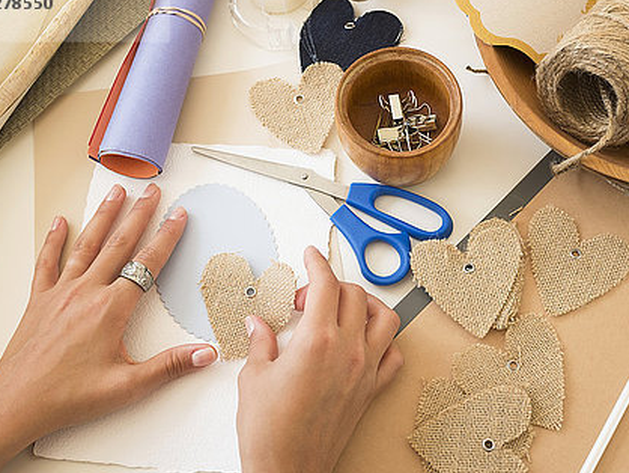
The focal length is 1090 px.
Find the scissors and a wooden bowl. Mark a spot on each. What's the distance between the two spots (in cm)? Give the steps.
Scissors: pixel (343, 216), depth ≈ 75.3 cm
Wooden bowl: pixel (367, 112), depth ≈ 76.3 cm
Gap in the image plane ≈ 7.4 cm
Depth gap = 76.3 - 75.3 = 1.0 cm
Straight-line distance = sqrt(gap in the image plane^2 + depth gap^2) = sqrt(7.4^2 + 1.0^2) = 7.5 cm
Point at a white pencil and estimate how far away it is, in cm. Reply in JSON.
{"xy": [620, 405], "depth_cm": 69.9}
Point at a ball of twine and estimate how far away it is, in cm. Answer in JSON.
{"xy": [614, 68], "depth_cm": 67.1}
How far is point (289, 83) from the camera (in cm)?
80.6
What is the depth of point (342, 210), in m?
0.755
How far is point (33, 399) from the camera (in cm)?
68.4
